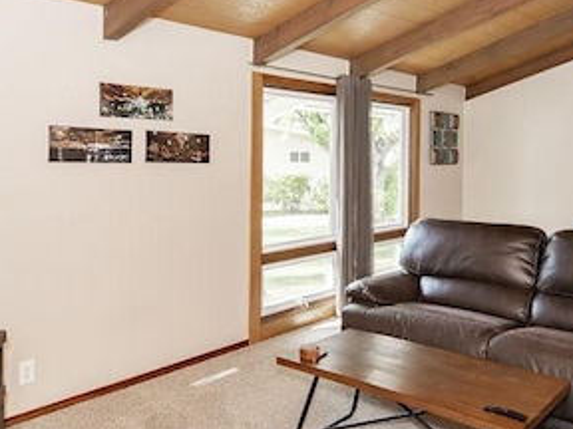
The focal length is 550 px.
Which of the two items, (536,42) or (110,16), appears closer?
(110,16)

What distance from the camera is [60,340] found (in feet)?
10.6

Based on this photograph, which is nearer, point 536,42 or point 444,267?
point 444,267

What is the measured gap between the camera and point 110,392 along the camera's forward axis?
11.2 feet

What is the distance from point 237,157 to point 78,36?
1.35 meters

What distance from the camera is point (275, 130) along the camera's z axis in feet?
14.7

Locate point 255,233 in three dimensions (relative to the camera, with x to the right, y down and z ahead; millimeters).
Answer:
(-213, 121, 4191)

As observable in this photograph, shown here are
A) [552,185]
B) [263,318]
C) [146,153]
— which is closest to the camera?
[146,153]

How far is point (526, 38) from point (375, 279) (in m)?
2.62

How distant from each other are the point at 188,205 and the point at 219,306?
783 mm

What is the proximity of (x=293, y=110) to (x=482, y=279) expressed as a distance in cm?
209

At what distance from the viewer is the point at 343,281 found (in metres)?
4.72

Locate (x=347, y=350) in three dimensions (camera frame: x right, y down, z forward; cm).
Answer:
(31, 66, 280)

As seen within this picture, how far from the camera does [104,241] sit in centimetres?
336

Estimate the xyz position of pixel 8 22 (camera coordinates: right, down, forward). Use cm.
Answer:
(-140, -99, 286)

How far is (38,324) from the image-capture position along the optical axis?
10.3ft

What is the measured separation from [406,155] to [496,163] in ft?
4.11

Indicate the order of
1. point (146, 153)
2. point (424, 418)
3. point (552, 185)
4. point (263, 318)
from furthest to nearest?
point (552, 185)
point (263, 318)
point (146, 153)
point (424, 418)

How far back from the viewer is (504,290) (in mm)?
3373

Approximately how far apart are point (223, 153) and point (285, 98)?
34.6 inches

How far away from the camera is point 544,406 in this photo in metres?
2.12

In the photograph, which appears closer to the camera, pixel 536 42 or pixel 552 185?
pixel 536 42

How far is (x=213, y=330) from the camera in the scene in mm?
4015
